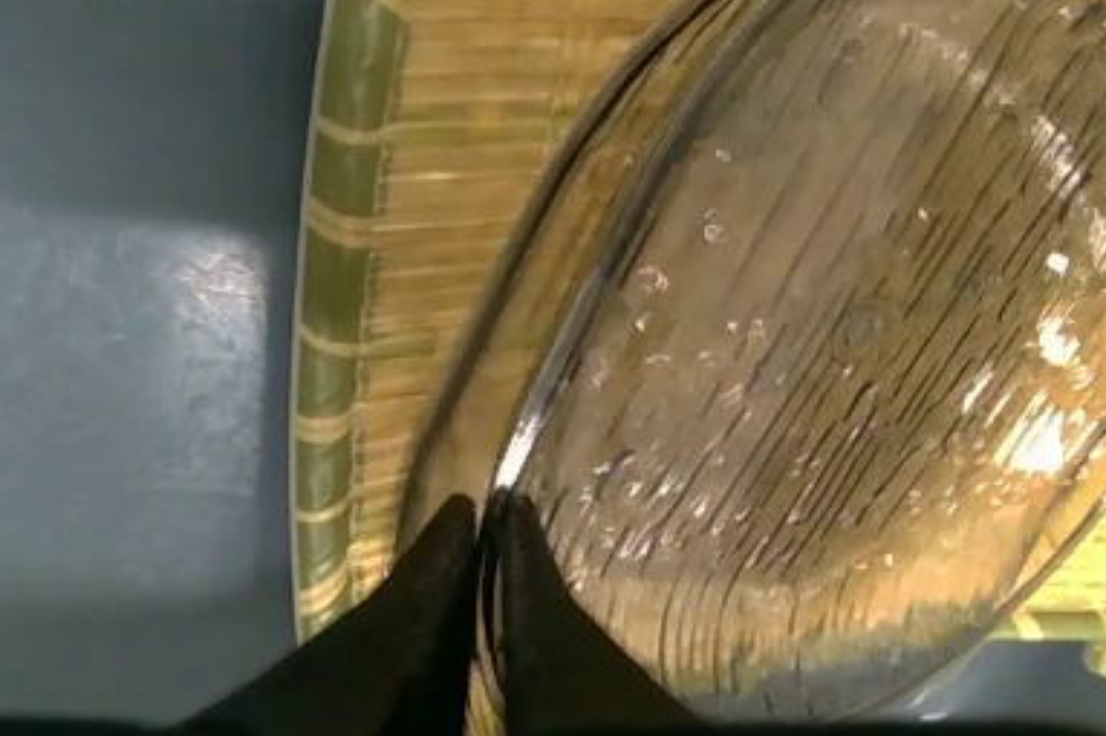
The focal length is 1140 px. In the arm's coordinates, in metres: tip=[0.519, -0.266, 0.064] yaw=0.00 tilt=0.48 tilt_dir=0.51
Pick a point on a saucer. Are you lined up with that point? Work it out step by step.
Saucer: at (937, 255)
Spot straight below the gripper: (422, 401)
Offset right in the picture ~ 0.077 m
Offset up in the picture ~ 0.015 m
Picture right, in the arm's axes = (cos(yaw), sin(yaw)) = (cos(0.00), sin(0.00)) = (1.000, 0.000)
Picture up, in the arm's axes = (-sin(yaw), cos(yaw)) = (0.000, 1.000)
Move = offset right * picture right + offset up * picture up = 0.077 * (1.000, 0.000) + 0.015 * (0.000, 1.000) = (0.077, 0.015) m
Target = tip + move = (0.519, -0.266) + (0.077, 0.015) = (0.596, -0.251) m
Distance to move = sqrt(0.077**2 + 0.015**2) = 0.078 m
Lined up (within 0.02 m)? 0.078 >= 0.02, so no
